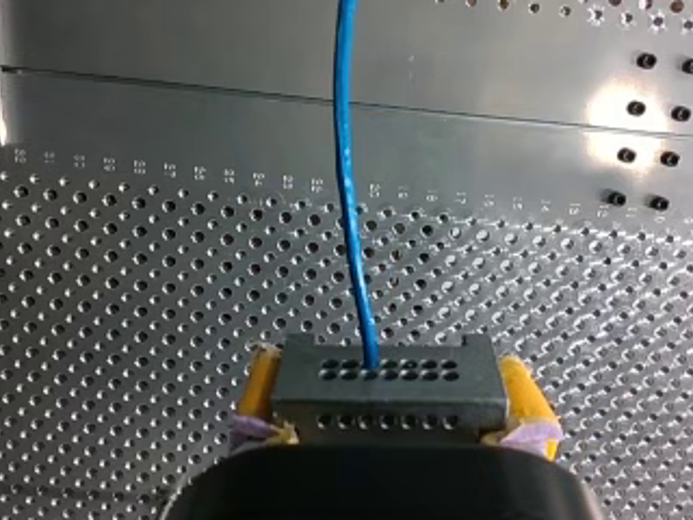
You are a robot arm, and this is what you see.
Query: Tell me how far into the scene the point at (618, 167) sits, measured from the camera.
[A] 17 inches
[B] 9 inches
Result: [A] 17 inches
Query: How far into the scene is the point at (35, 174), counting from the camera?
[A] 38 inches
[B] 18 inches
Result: [B] 18 inches
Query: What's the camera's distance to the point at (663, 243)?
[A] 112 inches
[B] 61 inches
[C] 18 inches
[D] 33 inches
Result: [C] 18 inches
